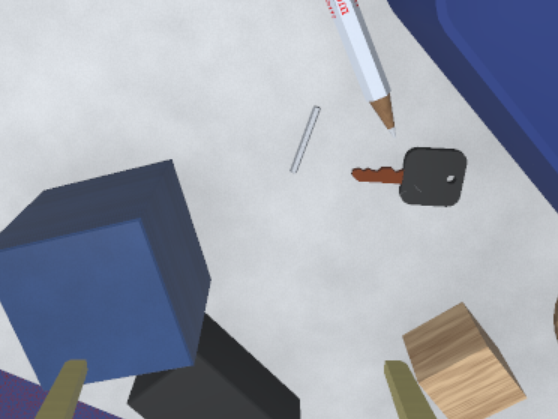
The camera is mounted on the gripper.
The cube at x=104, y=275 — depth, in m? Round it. Around 0.19 metres.
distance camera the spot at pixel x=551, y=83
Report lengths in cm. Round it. That's 23 centimetres.
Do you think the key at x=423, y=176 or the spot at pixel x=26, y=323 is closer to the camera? The spot at pixel x=26, y=323 is nearer.
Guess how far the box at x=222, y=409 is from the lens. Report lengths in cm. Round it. 26 centimetres from the camera.
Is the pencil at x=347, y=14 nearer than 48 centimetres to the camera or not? yes
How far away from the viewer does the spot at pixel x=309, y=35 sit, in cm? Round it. Roughly 22 centimetres.
